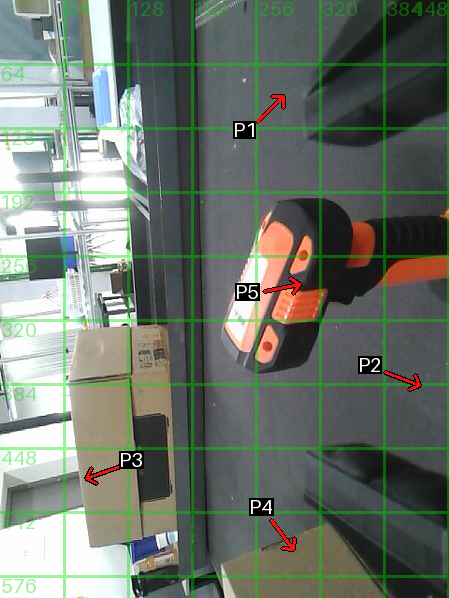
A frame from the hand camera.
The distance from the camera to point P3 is 107.6 cm.
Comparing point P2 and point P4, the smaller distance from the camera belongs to point P2.
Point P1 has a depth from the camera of 56.8 cm.
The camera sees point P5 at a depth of 26.3 cm.
